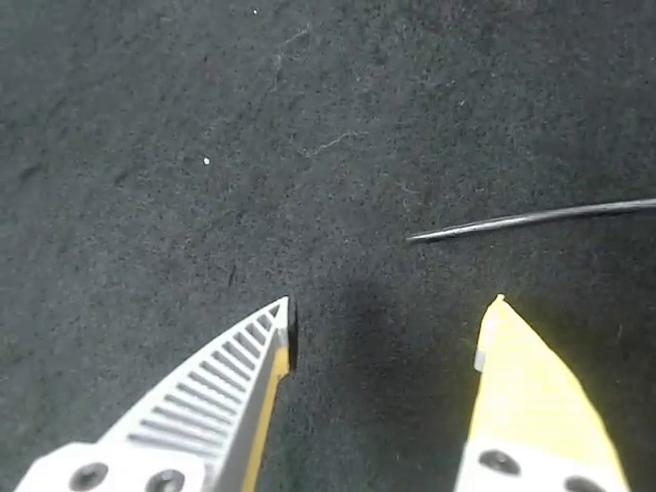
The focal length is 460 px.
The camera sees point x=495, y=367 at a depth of 9.6 cm.
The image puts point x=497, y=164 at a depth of 15.5 cm.
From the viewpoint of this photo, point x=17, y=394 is 15.8 cm away.
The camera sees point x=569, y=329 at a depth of 14.9 cm.
